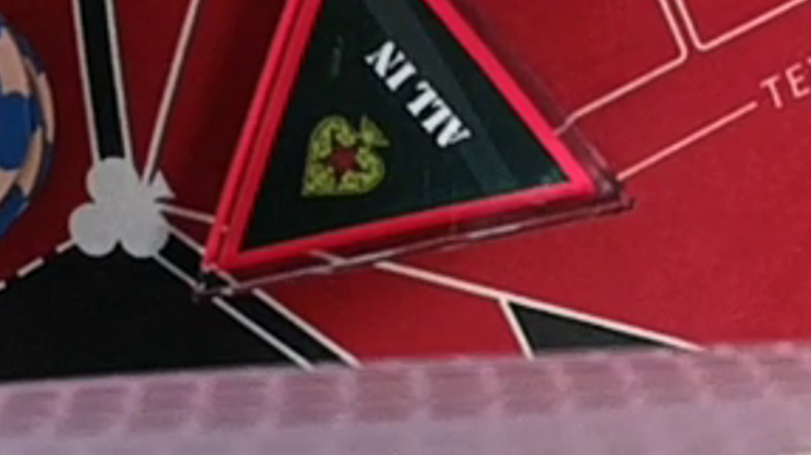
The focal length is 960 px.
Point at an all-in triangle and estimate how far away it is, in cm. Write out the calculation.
Position in the image: (397, 137)
Opposite edges: (206, 260), (481, 34)
Apparent span = √((481 - 206)² + (260 - 34)²) = 356 px
True span ≈ 5.4 cm
Distance from the camera = focal length · true span / apparent span = 960 · 5.4 / 356 = 14.6 cm
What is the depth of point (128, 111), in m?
0.139
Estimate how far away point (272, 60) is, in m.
0.133
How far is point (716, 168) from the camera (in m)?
0.153
